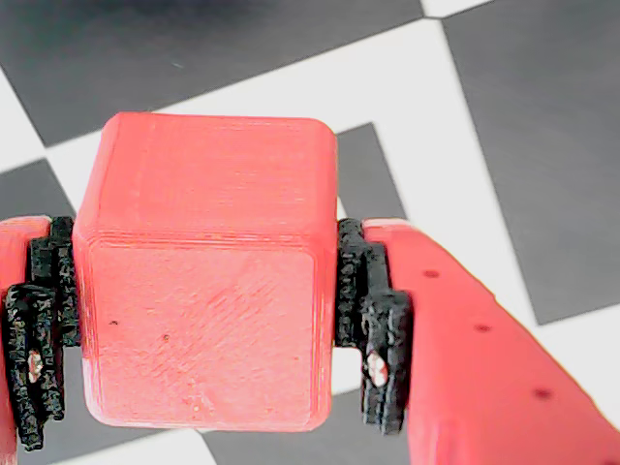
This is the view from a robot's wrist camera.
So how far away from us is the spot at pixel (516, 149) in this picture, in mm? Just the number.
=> 168
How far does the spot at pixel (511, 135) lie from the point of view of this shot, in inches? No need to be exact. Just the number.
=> 7
